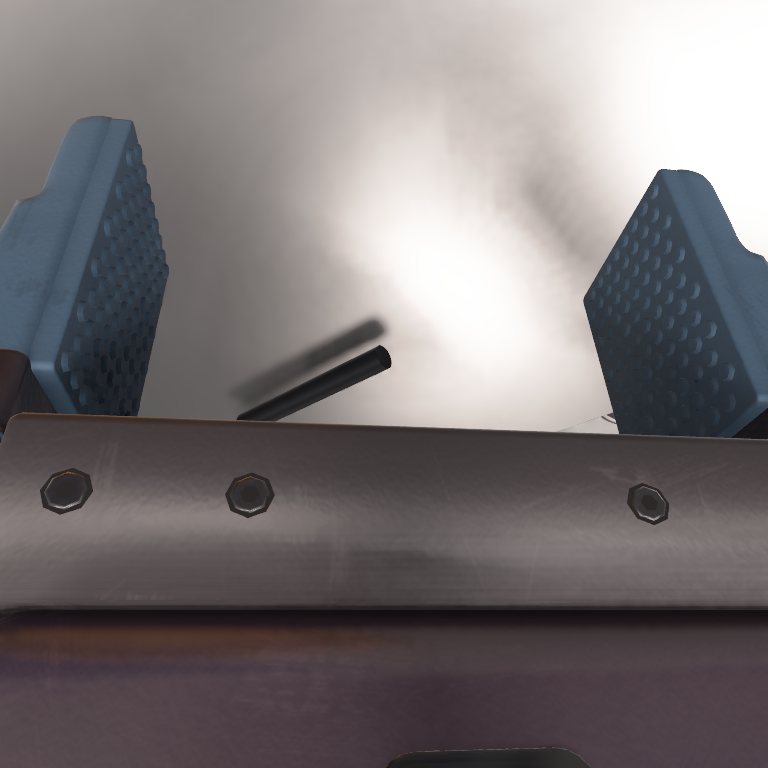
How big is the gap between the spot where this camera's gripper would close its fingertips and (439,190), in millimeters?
264

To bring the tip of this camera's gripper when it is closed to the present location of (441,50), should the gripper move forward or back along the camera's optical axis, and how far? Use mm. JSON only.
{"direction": "forward", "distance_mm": 178}

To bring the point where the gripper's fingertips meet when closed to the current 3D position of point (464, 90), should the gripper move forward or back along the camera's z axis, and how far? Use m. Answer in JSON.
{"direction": "forward", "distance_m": 0.195}

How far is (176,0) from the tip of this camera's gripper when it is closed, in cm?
23.2

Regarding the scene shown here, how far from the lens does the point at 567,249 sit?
0.419 metres

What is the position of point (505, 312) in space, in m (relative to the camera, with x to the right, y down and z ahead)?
(0.092, -0.054, 0.472)

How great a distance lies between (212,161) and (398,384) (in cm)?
25.8

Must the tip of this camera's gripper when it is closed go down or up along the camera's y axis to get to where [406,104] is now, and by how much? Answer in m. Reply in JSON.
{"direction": "up", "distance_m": 0.115}

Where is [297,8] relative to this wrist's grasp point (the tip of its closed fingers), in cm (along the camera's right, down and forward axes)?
(-4.2, -14.1, 16.0)

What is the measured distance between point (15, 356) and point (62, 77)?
30.3 centimetres

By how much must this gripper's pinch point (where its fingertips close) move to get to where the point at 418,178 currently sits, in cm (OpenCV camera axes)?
(1.8, -8.9, 24.1)

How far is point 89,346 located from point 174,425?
0.032 m

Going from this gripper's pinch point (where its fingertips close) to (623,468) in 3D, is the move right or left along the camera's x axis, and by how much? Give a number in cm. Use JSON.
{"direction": "right", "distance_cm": 2.5}

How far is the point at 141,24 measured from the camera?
291 millimetres

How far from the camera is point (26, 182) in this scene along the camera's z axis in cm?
36.3

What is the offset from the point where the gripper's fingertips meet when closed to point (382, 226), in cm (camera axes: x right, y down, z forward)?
(-0.3, -6.8, 27.1)

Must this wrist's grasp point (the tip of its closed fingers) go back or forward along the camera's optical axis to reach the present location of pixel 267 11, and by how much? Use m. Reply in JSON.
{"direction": "forward", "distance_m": 0.161}

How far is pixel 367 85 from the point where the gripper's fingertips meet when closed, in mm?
227

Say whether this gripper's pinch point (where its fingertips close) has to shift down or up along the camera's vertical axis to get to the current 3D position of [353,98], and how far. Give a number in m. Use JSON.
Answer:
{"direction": "up", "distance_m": 0.116}

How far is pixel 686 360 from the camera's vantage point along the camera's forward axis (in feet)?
0.347
